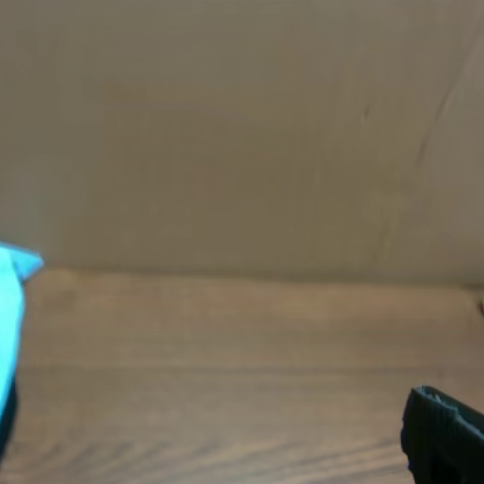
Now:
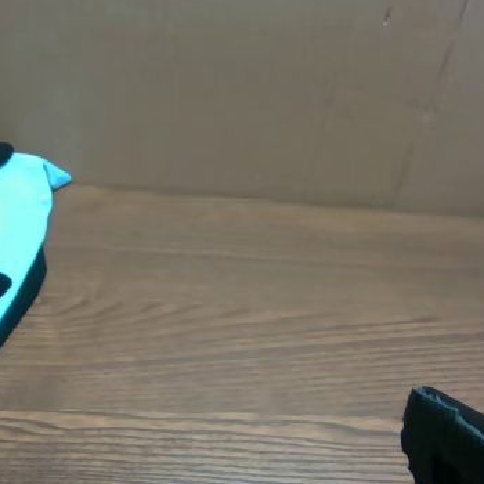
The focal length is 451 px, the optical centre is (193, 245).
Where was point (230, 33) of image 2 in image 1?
[206, 130]
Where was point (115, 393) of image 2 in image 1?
out of view
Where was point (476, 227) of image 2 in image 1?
[444, 301]
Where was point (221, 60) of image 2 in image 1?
[197, 153]
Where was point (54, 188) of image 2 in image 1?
[25, 280]
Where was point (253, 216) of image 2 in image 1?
[227, 303]
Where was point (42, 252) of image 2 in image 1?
[12, 380]
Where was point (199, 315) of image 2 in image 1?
[170, 457]
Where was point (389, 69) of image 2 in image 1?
[367, 159]
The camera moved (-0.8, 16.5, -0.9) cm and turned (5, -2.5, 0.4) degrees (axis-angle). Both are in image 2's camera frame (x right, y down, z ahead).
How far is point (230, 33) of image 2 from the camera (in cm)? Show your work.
In image 1: (206, 130)
Lens distortion: small
With the camera's turn undone = (206, 130) rotated by (-5, 2.5, -0.4) degrees = (225, 171)
Parallax in y = 171 - 33 = 138 px
Pixels from centre = 171 - 245 = -74 px
Depth = (focal length × move down - pixels from centre × move ahead) / parallax = (451 × 16.5 - (-74) × (-0.9)) / 138 = (7441.5 - 66.6) / 138 = 7374.9 / 138 = 53.4 cm
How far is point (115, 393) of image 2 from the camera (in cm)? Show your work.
In image 1: out of view, so can't triangulate
Estimated depth ≈ 31.1 cm
